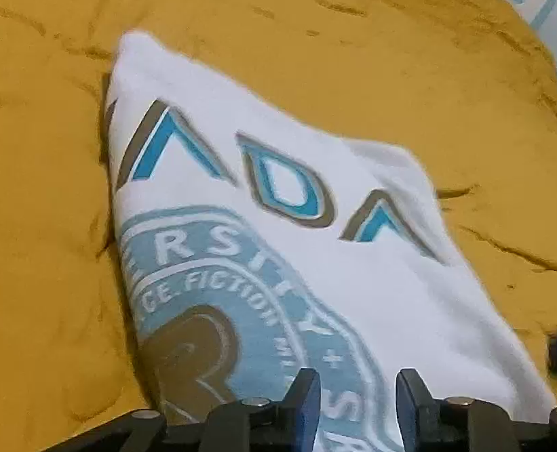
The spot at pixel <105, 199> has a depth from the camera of 240mm.
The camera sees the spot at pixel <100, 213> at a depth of 232mm.
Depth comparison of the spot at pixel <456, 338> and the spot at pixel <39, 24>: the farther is the spot at pixel <39, 24>.
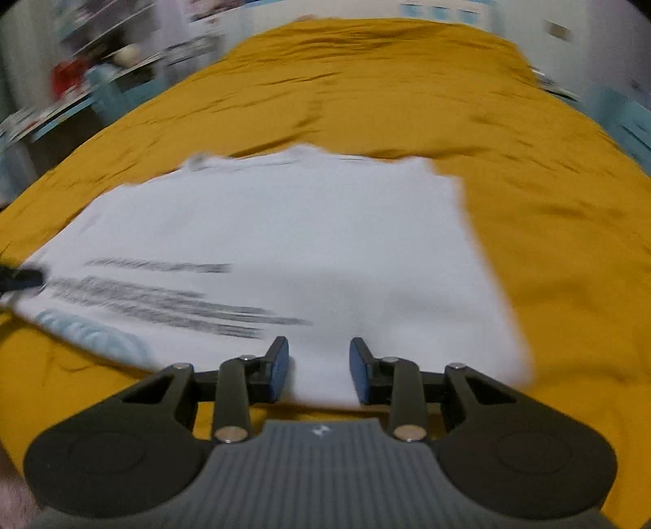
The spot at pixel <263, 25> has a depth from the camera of 1480mm.
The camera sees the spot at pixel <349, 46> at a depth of 1187mm.
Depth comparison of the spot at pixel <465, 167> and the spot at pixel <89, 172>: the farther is the spot at pixel <89, 172>.
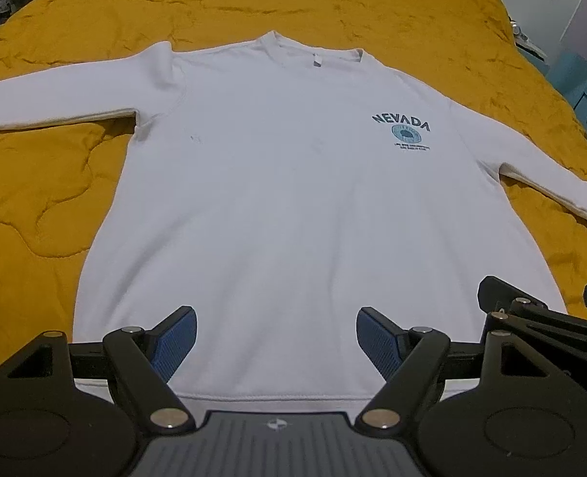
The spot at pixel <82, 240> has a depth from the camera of 293mm.
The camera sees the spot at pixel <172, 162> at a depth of 395mm.
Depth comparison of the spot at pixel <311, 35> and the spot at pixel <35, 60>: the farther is the spot at pixel <311, 35>.
